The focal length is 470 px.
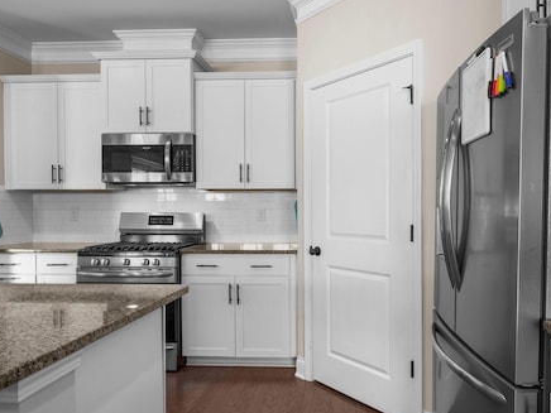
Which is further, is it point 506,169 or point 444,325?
point 444,325

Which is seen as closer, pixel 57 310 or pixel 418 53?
pixel 57 310

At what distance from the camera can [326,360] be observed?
313 cm

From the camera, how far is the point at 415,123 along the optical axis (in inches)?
97.4

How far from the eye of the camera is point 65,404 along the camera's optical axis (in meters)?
1.12

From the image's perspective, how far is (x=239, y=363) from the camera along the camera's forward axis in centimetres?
365

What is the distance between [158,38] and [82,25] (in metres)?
0.62

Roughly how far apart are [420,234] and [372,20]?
1.34 meters

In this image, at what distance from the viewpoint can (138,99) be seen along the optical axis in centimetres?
399

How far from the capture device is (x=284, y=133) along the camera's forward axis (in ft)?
12.7

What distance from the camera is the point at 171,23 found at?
3932 millimetres

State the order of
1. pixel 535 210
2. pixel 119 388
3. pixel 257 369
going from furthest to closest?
pixel 257 369 → pixel 119 388 → pixel 535 210

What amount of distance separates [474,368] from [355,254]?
1.40 metres

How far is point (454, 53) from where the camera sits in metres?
2.32

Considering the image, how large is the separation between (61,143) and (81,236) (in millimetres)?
858

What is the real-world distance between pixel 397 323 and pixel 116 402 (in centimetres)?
163

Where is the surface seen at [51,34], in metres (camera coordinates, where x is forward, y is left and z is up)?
(4.32, 1.91, 1.48)

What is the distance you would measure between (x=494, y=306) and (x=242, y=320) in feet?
8.07

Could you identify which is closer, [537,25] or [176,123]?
[537,25]

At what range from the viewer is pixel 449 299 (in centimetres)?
182

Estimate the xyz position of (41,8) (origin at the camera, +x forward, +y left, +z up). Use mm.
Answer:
(3766, 1739, 1484)

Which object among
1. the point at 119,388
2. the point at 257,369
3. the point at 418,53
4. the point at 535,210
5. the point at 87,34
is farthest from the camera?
the point at 87,34

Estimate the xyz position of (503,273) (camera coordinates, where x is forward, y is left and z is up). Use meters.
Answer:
(1.31, -0.67, -0.20)
